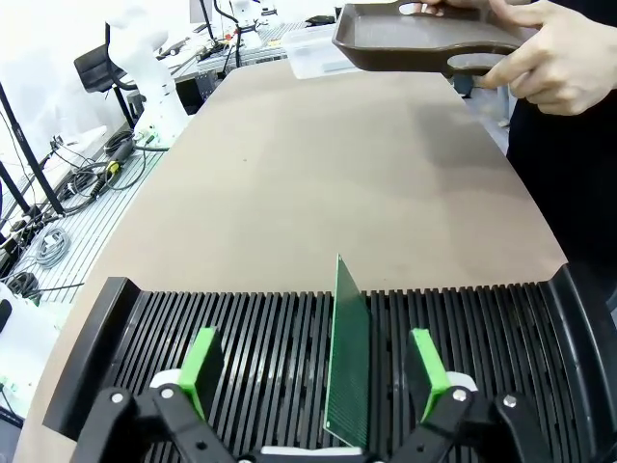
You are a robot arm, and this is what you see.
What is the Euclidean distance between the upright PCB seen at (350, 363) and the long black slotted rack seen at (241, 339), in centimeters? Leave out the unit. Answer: 11.1
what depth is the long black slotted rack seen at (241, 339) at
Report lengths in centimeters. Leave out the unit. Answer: 28.7
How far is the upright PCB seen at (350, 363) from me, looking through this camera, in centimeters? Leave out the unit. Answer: 21.6
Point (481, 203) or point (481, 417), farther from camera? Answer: point (481, 203)
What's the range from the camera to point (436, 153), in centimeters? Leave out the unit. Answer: 48.0
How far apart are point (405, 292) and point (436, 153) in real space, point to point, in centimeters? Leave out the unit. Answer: 25.9
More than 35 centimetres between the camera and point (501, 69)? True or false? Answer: False.
